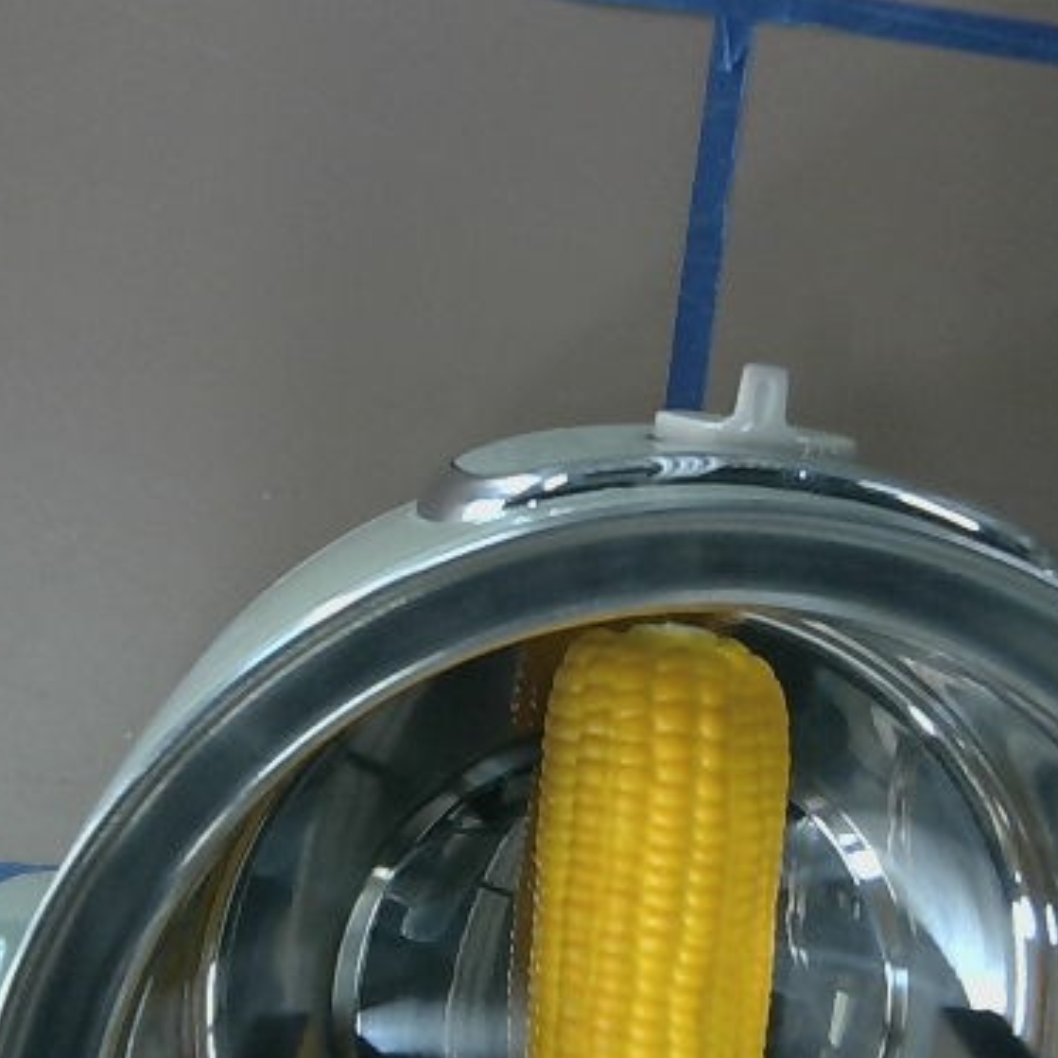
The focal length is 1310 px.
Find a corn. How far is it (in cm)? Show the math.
Location: (667, 753)
Edges: (531, 941), (769, 959)
Span in pixels = √((769 - 531)² + (959 - 941)²) = 239 px
Physical span ≈ 4.6 cm
Depth = focal length · physical span / span in pixels = 1310 · 4.6 / 239 = 25.2 cm
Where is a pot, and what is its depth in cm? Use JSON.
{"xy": [1039, 832], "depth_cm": 27.2}
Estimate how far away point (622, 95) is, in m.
0.326
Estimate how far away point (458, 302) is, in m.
0.328
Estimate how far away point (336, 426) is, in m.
0.329
